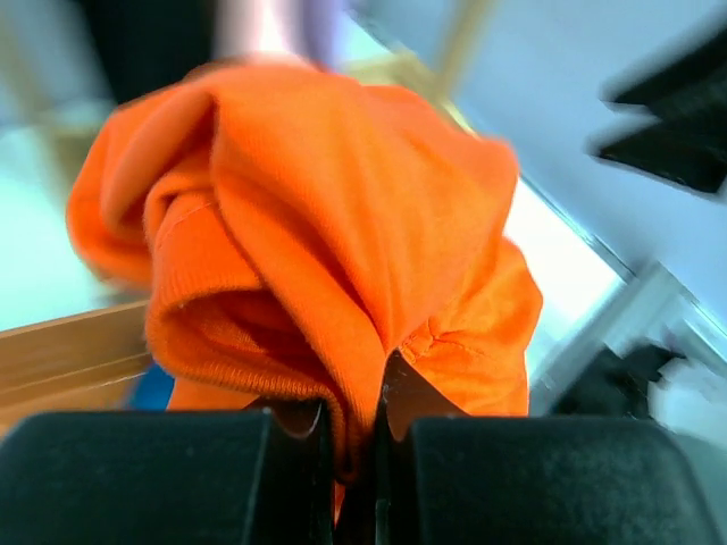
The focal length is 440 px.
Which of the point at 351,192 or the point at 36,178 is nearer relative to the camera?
the point at 351,192

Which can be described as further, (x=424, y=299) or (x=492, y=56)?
(x=492, y=56)

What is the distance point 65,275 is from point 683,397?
681 millimetres

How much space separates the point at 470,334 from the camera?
0.501 feet

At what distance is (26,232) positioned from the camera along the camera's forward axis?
1.738ft

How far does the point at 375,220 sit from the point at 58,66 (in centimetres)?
67.9

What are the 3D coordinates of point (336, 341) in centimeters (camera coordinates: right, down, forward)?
(-0.6, 1.3, 8.8)

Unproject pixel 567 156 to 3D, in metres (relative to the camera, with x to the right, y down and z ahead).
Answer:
(0.339, -0.203, 0.739)

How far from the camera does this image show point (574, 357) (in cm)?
62.7

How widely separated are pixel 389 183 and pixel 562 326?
61.2cm

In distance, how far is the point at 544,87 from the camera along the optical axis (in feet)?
2.297

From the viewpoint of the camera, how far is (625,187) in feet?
2.295

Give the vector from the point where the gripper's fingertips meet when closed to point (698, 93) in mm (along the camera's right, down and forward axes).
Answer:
(190, -123, 98)

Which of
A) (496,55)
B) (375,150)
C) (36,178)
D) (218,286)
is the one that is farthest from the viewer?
(496,55)

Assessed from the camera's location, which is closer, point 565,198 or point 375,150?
point 375,150

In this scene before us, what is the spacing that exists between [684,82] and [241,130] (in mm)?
361

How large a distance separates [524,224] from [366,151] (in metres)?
0.656

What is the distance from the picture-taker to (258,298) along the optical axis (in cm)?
9.7

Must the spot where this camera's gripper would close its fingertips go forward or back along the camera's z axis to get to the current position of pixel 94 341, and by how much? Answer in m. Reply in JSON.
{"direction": "forward", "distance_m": 0.234}

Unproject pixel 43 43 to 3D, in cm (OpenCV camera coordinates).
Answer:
(-40.1, -29.0, 54.6)

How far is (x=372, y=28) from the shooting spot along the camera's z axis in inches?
34.64

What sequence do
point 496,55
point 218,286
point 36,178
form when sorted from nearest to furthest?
point 218,286, point 36,178, point 496,55

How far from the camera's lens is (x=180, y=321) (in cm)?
9.7

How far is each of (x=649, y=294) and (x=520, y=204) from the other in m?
0.250

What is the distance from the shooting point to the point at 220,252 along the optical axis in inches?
3.70

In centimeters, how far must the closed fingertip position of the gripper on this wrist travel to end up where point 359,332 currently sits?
5.8

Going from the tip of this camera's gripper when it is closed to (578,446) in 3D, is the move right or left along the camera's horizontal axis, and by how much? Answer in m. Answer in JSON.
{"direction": "right", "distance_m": 0.018}
